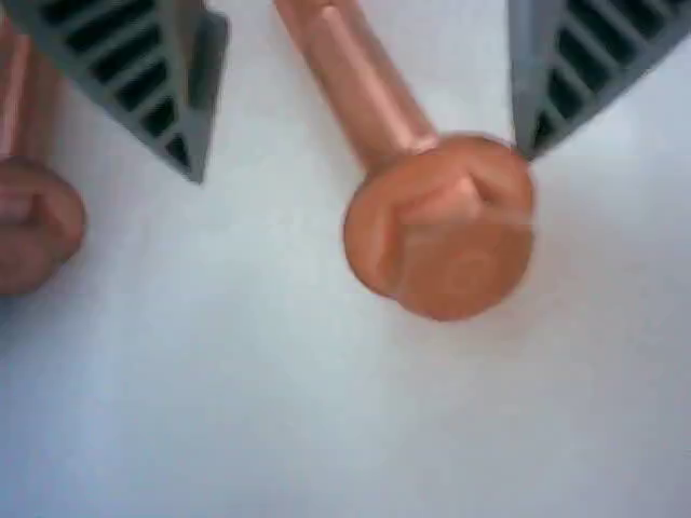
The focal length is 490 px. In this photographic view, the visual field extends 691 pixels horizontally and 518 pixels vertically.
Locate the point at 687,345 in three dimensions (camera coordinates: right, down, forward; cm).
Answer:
(13.4, 3.5, 18.6)

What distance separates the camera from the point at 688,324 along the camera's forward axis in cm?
18.1

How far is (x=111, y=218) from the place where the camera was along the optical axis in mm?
114

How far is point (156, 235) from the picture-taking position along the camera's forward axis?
0.118 meters

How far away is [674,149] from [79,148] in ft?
0.527

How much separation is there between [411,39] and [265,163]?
44 millimetres

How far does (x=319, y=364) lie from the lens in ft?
0.488

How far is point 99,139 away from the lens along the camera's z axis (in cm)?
10.6

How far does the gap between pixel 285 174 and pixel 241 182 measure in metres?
0.011

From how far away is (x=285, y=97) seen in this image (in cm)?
11.2

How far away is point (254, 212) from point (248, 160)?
0.043ft

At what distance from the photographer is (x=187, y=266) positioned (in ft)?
0.406

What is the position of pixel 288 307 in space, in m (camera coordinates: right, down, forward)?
(-0.013, 0.015, 0.137)

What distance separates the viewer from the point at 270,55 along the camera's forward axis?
0.351ft

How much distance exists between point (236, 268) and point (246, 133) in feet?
0.115

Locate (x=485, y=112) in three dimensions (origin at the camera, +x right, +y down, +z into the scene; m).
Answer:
(0.039, -0.036, 0.125)

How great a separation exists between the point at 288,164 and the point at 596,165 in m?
0.089

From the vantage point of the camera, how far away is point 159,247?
0.393ft
